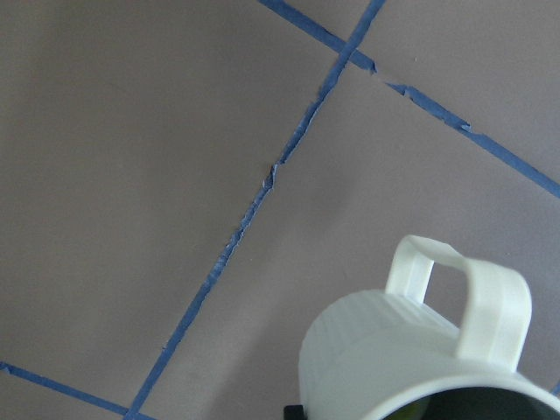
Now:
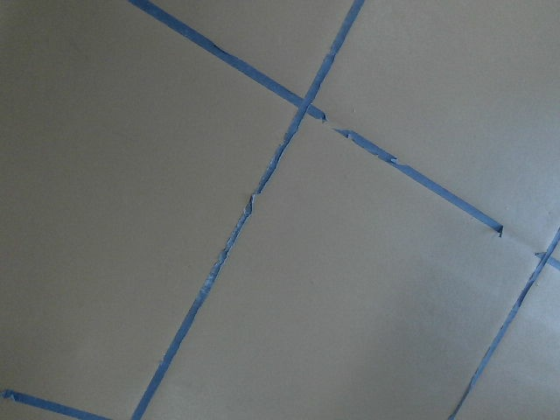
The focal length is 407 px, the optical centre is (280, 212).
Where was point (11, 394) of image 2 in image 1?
[6, 366]
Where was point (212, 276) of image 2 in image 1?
[222, 259]
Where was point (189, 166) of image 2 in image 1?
[197, 126]
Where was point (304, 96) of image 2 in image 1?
[347, 39]
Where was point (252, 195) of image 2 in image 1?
[274, 166]
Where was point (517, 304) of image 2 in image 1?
out of view
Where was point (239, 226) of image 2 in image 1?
[257, 202]
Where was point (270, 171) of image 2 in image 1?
[298, 137]
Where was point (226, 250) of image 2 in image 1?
[240, 230]
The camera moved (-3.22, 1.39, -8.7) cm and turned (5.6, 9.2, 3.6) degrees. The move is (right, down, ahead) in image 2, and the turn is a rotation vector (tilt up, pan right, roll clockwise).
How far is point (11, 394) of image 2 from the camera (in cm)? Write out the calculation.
Same point in image 1: (6, 366)
Lens distortion: small
Corrected for the turn = (6, 366) rotated by (-5.6, -9.2, -3.6) degrees = (-105, 462)
Shift in x = -105 − 11 = -116 px
Pixels from centre = -105 − 280 = -385 px
Depth = (focal length × move right − pixels from centre × move ahead) / shift = (407 × (-3.22) − (-385) × (-8.7)) / (-116) = (-1310.54 − 3349.5) / (-116) = -4660.04 / (-116) = 40.2 cm
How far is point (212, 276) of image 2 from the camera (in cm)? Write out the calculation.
Same point in image 1: (222, 259)
Lens distortion: small
Corrected for the turn = (222, 259) rotated by (-5.6, -9.2, -3.6) degrees = (156, 308)
Shift in x = 156 − 212 = -56 px
Pixels from centre = 156 − 280 = -124 px
Depth = (focal length × move right − pixels from centre × move ahead) / shift = (407 × (-3.22) − (-124) × (-8.7)) / (-56) = (-1310.54 − 1078.8) / (-56) = -2389.34 / (-56) = 42.7 cm
